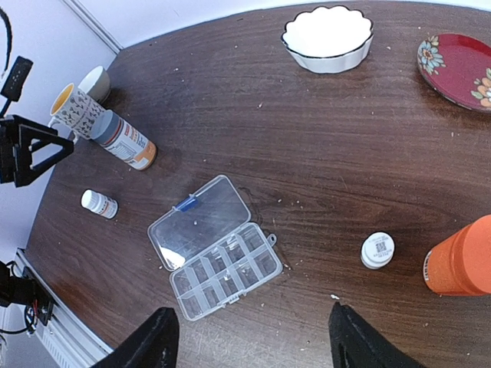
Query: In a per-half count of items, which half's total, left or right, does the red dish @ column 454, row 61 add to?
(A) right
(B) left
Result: (A) right
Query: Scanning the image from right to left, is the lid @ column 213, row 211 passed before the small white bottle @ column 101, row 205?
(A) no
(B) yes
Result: (B) yes
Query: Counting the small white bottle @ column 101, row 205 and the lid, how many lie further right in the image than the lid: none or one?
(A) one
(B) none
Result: (B) none
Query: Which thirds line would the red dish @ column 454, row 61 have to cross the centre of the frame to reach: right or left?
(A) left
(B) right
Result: (A) left
